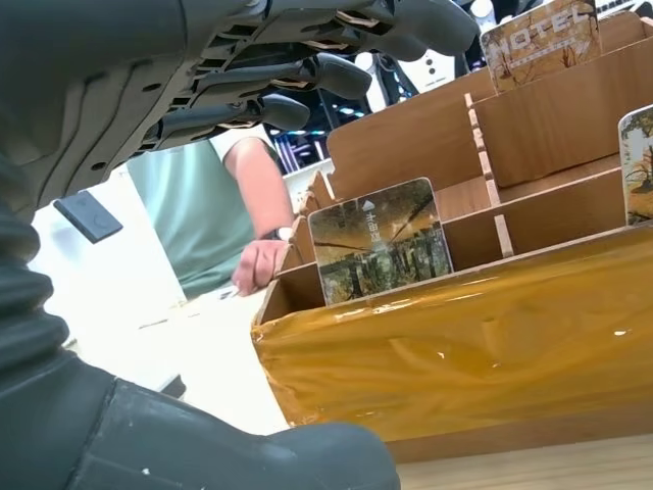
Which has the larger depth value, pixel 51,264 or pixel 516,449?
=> pixel 51,264
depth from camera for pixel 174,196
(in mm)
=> 975 mm
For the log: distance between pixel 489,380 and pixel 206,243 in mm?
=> 877 mm
